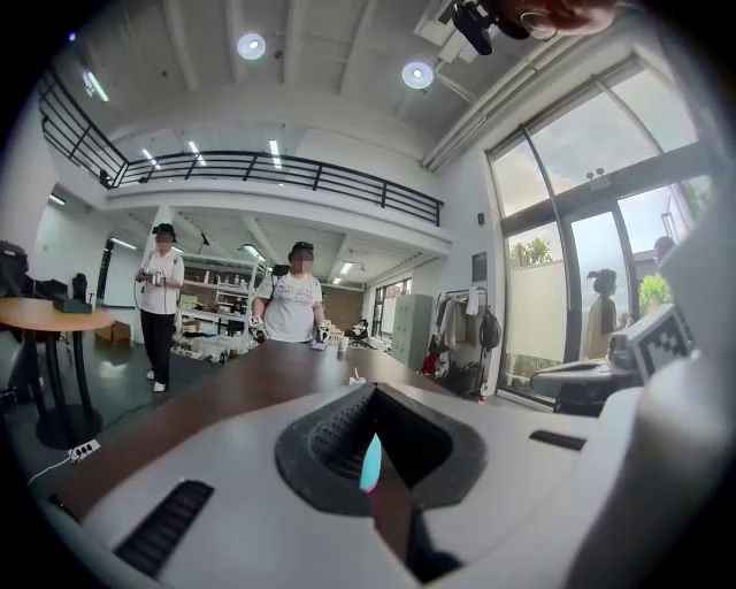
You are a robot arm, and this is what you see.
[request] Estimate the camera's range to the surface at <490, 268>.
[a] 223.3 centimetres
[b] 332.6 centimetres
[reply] [a]
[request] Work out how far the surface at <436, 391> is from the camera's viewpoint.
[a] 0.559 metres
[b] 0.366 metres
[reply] [a]
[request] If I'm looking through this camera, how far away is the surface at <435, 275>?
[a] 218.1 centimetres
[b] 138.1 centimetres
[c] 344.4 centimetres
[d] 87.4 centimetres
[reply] [c]
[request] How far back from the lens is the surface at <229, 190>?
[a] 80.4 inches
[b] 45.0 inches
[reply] [a]
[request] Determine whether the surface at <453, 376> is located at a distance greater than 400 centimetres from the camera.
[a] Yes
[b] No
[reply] [b]
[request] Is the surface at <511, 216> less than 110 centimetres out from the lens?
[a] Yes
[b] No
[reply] [b]
